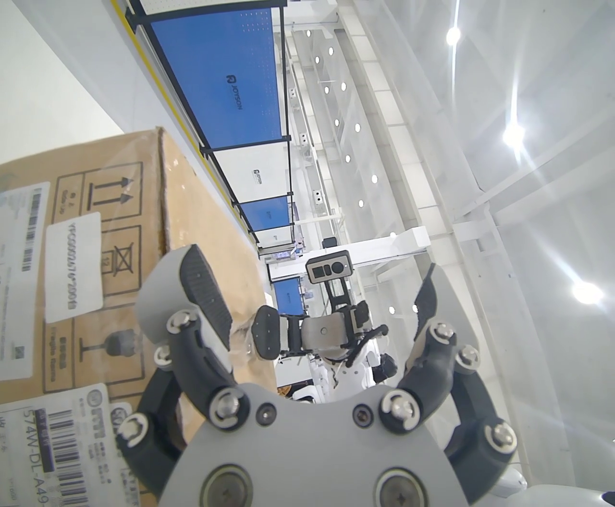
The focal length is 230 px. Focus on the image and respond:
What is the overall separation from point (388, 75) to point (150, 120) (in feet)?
19.951

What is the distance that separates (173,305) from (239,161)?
3.344m

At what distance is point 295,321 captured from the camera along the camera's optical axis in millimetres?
289

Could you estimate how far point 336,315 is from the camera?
281 millimetres

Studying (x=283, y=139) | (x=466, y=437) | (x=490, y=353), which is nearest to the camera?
(x=466, y=437)

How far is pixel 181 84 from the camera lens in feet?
6.568

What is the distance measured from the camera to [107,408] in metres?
0.088

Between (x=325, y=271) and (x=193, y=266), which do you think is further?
(x=325, y=271)

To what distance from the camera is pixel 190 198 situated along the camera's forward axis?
148 mm

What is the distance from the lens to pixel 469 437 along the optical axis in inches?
2.42

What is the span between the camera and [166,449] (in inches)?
2.46

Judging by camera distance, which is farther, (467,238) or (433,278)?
(467,238)

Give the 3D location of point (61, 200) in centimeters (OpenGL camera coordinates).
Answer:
(-13.2, 2.7, -11.1)

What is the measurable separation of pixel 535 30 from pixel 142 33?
5006mm

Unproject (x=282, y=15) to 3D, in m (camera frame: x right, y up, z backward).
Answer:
(-0.245, 1.812, -1.638)

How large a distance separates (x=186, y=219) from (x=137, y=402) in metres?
0.094

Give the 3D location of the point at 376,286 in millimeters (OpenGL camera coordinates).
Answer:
(1946, -1047, -7123)

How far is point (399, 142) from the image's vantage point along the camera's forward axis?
17.742ft

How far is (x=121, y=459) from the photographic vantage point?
8.3 centimetres

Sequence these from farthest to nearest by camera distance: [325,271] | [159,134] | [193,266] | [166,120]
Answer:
[166,120], [325,271], [159,134], [193,266]

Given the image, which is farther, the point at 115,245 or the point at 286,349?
the point at 286,349

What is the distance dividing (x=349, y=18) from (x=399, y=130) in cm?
372.2

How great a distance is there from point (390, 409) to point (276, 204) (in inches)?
168.14
